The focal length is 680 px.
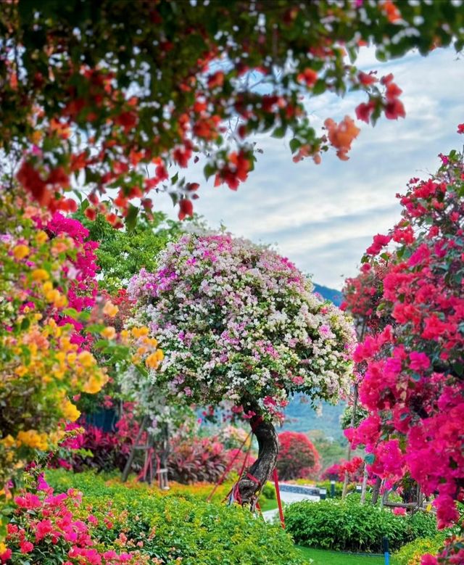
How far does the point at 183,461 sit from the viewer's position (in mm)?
16609

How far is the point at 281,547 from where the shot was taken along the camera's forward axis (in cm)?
606

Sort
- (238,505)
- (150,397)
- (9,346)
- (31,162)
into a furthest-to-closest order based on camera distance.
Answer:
(150,397) > (238,505) > (9,346) > (31,162)

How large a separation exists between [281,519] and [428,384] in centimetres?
540

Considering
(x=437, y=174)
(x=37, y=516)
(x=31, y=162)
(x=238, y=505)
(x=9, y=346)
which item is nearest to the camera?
(x=31, y=162)

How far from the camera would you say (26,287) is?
258cm

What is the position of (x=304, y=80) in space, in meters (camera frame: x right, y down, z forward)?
(0.23, -0.65, 2.19)

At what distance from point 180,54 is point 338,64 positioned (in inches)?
20.6

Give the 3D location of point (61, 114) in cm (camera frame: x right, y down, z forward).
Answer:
(-60, -59, 241)

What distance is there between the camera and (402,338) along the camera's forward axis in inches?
144

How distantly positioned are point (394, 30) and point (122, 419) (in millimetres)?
15245

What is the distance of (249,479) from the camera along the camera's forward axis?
28.0ft

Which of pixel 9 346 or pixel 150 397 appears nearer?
pixel 9 346

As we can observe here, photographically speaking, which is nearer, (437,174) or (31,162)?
(31,162)

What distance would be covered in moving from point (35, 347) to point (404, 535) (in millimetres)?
7976

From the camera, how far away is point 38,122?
8.05ft

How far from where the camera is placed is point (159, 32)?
2.25 meters

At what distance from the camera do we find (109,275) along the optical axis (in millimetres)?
11664

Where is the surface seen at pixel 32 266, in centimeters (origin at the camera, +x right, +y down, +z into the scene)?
(-78, -6, 267)

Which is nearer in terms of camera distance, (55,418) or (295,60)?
(295,60)

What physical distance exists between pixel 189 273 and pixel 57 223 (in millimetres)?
2032

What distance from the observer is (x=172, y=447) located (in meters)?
17.0

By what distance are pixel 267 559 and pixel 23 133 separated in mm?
4392
